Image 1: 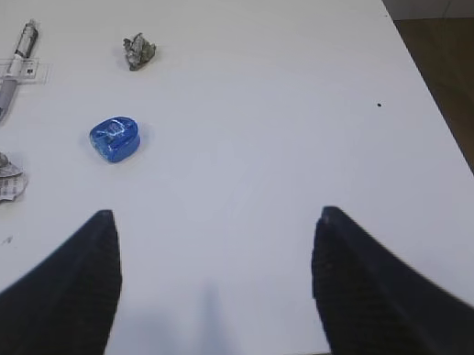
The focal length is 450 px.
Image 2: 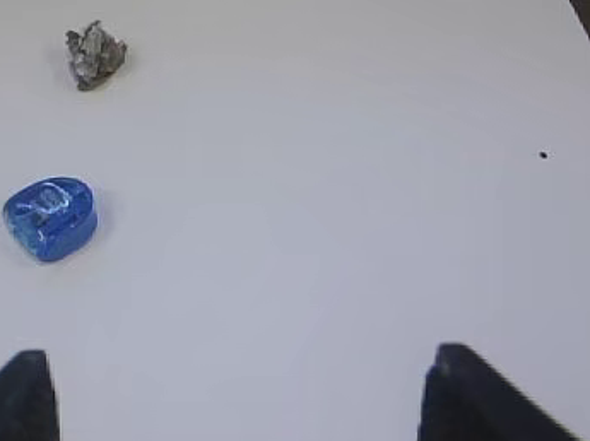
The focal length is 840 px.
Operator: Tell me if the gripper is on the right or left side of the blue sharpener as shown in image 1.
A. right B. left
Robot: A. right
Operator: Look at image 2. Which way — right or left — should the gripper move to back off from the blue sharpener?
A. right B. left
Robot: A. right
